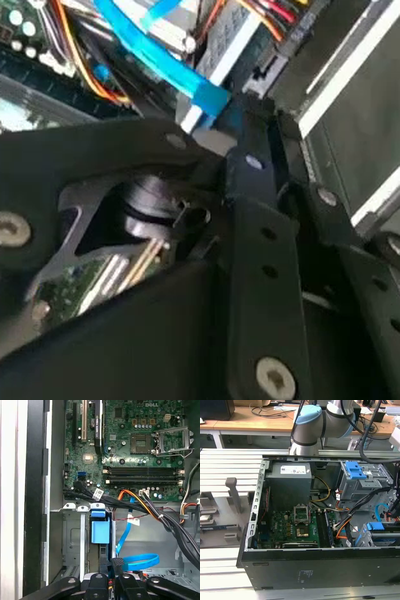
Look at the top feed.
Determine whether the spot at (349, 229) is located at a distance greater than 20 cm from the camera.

No

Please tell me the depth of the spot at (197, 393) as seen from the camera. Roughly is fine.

Depth: 7 cm.

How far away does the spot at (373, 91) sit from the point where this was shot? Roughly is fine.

I'd estimate 28 cm.

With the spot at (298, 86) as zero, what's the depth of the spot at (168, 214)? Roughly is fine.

My estimate is -8 cm.

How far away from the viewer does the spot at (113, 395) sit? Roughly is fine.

The spot at (113, 395) sits about 6 cm away.

